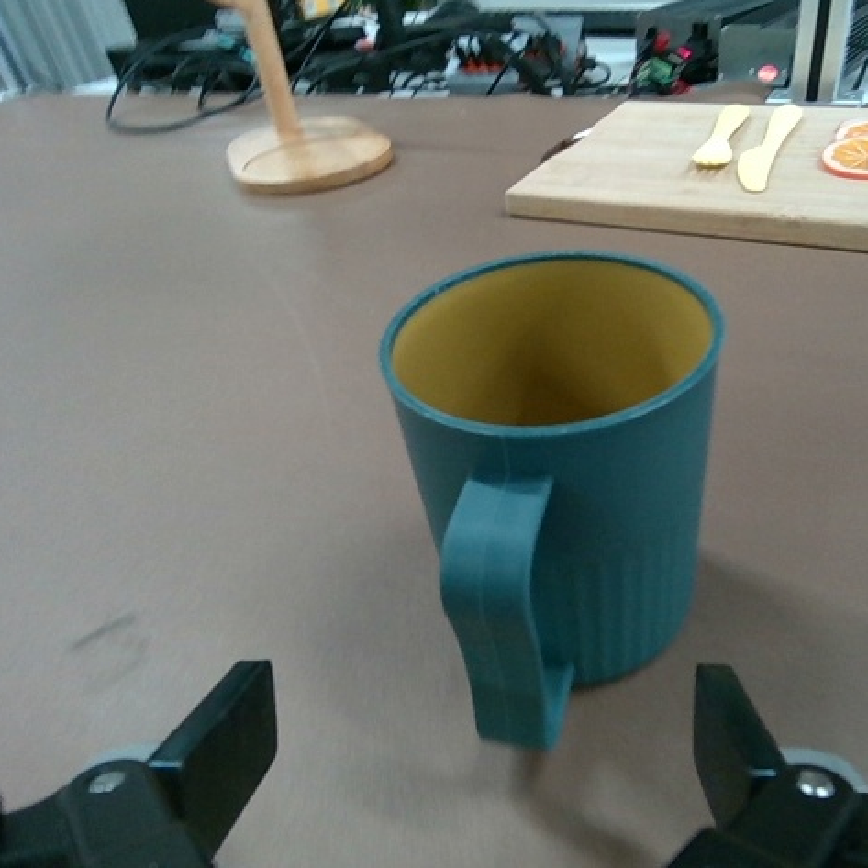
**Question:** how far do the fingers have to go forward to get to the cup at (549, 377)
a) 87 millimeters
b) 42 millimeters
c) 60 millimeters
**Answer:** c) 60 millimeters

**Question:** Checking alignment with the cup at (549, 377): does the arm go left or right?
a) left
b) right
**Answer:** b) right

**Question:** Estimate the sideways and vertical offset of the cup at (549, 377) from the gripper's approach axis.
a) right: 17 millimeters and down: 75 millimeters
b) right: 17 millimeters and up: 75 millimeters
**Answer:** b) right: 17 millimeters and up: 75 millimeters

